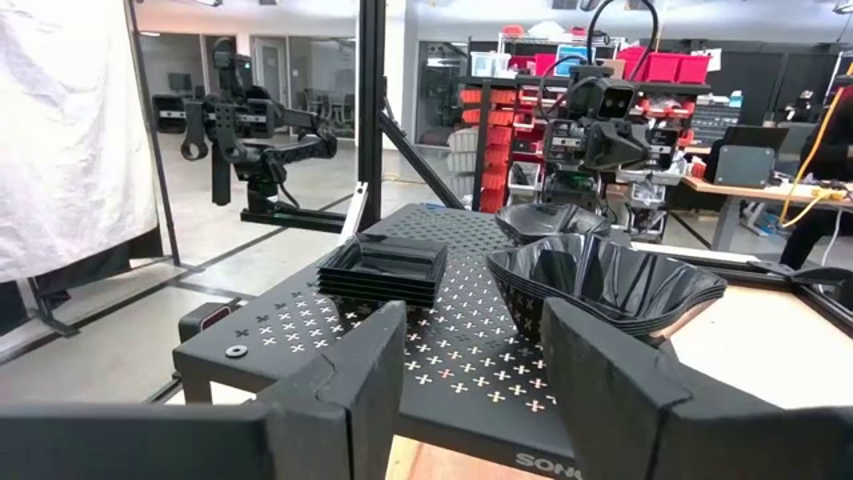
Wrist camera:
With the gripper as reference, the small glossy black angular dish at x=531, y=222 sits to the right.
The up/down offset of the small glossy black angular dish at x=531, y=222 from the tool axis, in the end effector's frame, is 3.1 inches down.
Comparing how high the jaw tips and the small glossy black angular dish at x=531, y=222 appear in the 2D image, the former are lower.
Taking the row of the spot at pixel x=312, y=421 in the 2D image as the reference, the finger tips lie above it.
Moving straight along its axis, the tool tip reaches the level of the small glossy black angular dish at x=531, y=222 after 12.7 inches.
